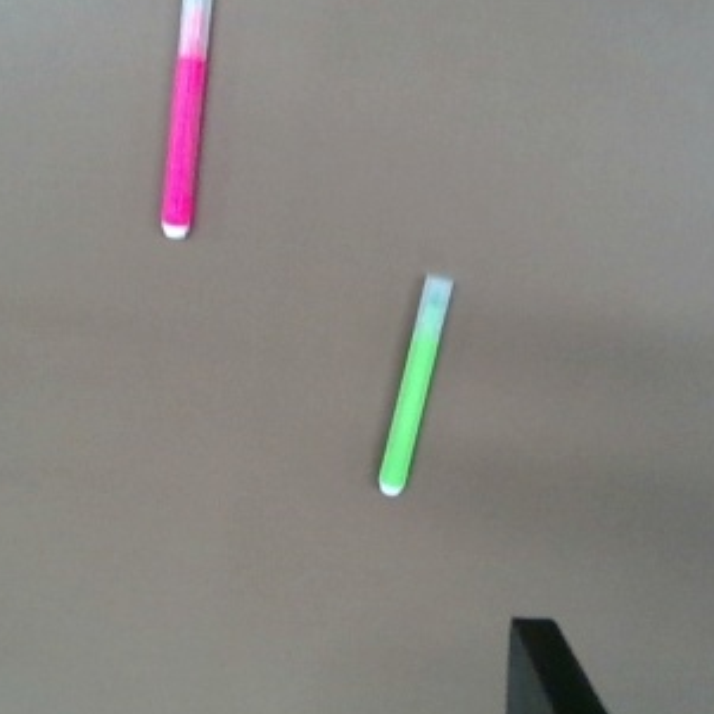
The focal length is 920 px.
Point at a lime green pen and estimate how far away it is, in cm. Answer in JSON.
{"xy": [437, 285], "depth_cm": 52.3}
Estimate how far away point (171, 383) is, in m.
0.541
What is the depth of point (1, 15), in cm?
49.6
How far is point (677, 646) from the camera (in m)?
0.575
